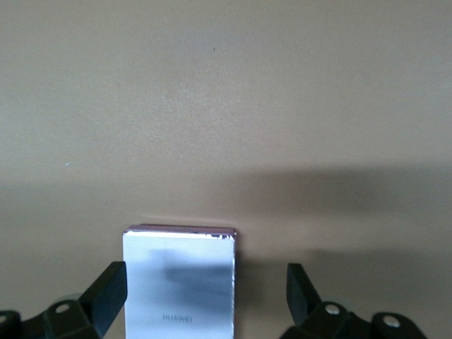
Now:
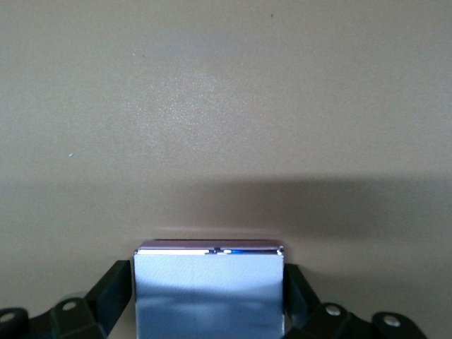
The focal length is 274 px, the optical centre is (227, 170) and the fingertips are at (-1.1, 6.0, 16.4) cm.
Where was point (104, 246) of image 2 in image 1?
[96, 233]
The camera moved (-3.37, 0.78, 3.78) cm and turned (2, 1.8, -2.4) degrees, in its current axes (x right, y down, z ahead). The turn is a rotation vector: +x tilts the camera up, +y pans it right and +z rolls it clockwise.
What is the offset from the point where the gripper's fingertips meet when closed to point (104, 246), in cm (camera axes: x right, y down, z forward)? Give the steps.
Match in image 1: (96, 233)
Lens distortion: small
With the camera's turn undone = (96, 233) rotated by (-2, -1.8, 2.4) degrees = (81, 238)
Disparity in x = 81 − 104 = -23 px
Pixels from centre = 81 − 227 = -146 px
Depth = (focal length × move right − pixels from centre × move ahead) / disparity = (274 × (-3.37) − (-146) × 3.78) / (-23) = (-923.38 − (-551.88)) / (-23) = -371.5 / (-23) = 16.2 cm
Right of the camera = (x − centre x) × depth / focal length = (104 − 227) × 16.2 / 274 = -7.3 cm
Down from the camera = (y − centre y) × depth / focal length = (246 − 170) × 16.2 / 274 = 4.5 cm
From the fingertips = (right, down, depth) − fingertips = (-7.3, 4.5, 16.2) − (-1.1, 6.0, 16.4) = (-6.2, -1.5, -0.2) cm
Between the fingers? no
